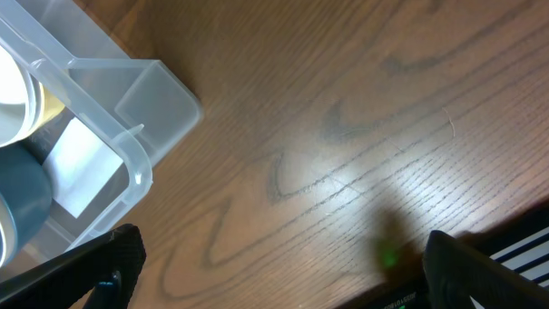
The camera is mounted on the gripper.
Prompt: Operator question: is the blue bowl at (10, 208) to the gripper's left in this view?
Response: Yes

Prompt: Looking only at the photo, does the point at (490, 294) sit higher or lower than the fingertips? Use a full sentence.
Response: The point at (490, 294) is lower in the photo.

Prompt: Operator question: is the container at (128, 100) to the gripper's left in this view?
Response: Yes

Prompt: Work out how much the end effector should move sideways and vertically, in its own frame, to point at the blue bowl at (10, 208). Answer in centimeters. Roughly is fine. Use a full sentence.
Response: The gripper should go 26 centimeters to the left and 10 centimeters down.

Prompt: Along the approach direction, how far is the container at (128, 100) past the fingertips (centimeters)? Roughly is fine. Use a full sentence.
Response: Along the tool axis, the container at (128, 100) sits beyond the tool tip by 22 centimeters.

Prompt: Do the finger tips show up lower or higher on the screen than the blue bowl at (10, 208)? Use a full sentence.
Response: The finger tips are lower in the frame.

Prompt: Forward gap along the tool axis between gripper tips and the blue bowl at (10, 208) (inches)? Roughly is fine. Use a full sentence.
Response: The approach-axis offset between the TCP and the blue bowl at (10, 208) is 6 inches.

